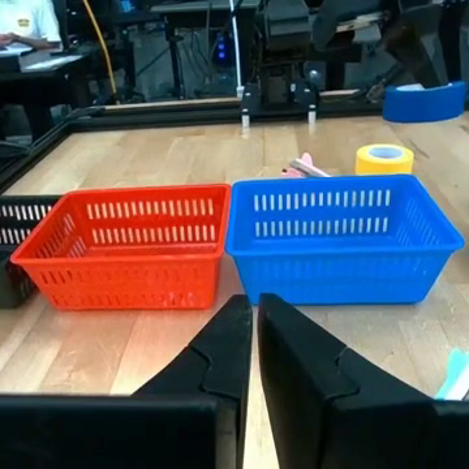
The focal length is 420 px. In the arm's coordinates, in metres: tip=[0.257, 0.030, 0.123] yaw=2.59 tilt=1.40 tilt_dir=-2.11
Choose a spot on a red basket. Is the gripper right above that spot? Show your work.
Red basket: pixel (129, 244)
Where the gripper would land: below the image
Error right in the image ≈ -0.100 m
Error up in the image ≈ 0.265 m
Image right, in the arm's axes = (cos(yaw), sin(yaw)) = (cos(2.59), sin(2.59)) = (-0.852, 0.524)
Image up, in the arm's axes = (-sin(yaw), cos(yaw)) = (-0.524, -0.852)
Move = error right × image right + error up × image up = -0.100 × (-0.852, 0.524) + 0.265 × (-0.524, -0.852) = (-0.054, -0.278) m
New position = tip + move = (0.257, 0.030) + (-0.054, -0.278) = (0.203, -0.248) m
Length of the move = √((-0.054)² + (-0.278)²) = 0.283 m
Lined up (within 0.02 m)? 0.283 ≥ 0.02, so no
